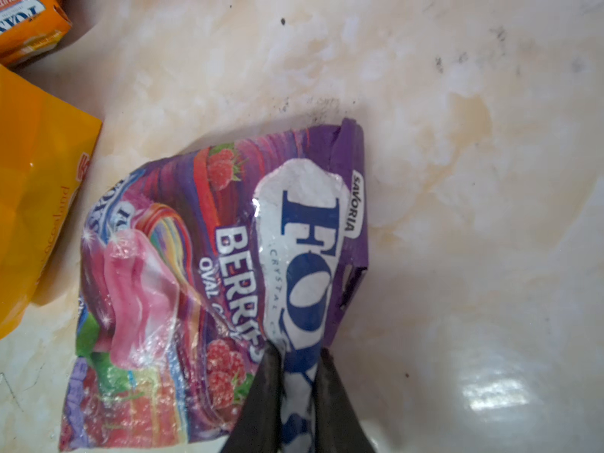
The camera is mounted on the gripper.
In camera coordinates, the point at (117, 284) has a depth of 0.100 m.
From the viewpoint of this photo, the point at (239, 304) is 0.090 m away.
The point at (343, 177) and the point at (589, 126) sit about 0.084 m from each other.
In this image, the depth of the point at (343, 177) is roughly 0.092 m.
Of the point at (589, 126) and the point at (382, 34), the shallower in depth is the point at (589, 126).
